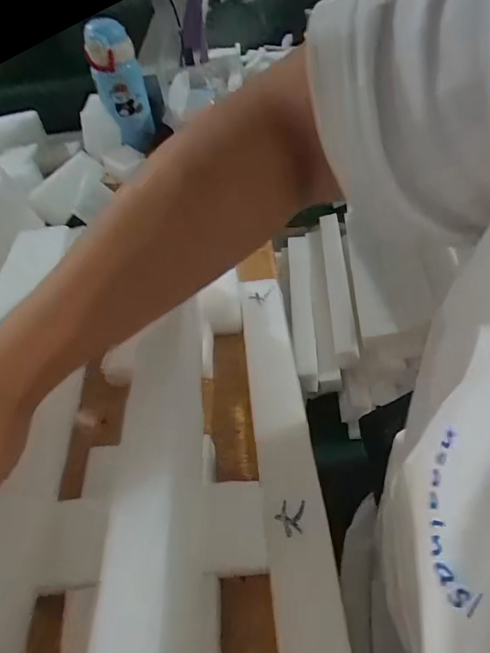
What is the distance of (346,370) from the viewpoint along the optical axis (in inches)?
37.05

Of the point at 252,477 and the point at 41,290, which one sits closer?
the point at 41,290

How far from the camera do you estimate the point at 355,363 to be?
3.039 ft

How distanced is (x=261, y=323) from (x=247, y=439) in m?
0.116

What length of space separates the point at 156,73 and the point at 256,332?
1.969 feet

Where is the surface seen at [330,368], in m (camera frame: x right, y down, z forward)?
(0.201, 0.099, 0.925)

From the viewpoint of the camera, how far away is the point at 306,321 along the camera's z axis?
0.852 metres

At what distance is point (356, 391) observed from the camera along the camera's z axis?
959mm

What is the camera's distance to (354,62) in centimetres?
18.1

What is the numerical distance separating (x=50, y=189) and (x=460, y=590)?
0.570m

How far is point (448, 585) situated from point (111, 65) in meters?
0.709

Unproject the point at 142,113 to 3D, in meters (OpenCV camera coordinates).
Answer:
(-0.169, -0.351, 0.650)

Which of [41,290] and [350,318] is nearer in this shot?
[41,290]

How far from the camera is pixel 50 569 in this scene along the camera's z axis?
26.1 centimetres

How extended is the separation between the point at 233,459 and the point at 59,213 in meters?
0.390

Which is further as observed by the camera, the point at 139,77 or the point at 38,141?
the point at 38,141

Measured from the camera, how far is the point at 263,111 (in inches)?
8.00

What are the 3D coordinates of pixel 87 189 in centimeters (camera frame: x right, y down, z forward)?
(-22.4, -19.6, 56.3)

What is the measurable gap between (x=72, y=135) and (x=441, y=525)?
823 mm

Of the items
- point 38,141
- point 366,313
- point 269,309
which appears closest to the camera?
point 269,309

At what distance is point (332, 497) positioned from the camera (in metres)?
0.459

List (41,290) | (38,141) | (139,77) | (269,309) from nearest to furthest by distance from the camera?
(41,290)
(269,309)
(139,77)
(38,141)

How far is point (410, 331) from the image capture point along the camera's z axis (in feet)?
2.846
